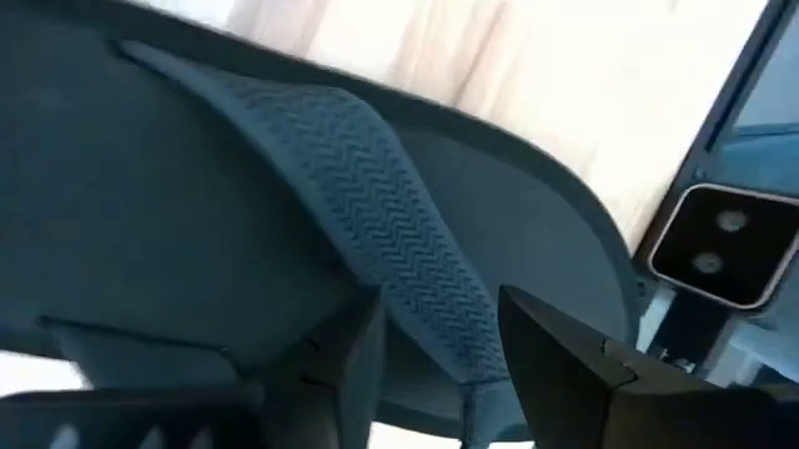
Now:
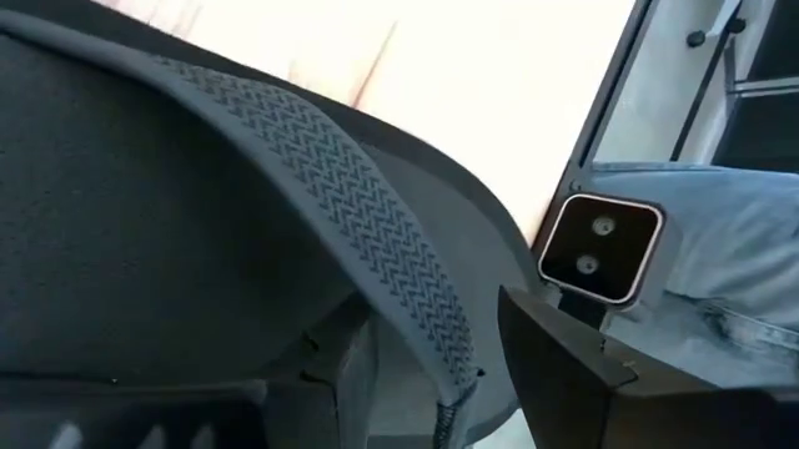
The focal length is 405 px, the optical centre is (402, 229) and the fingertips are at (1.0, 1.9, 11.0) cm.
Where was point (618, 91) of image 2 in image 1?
[767, 55]
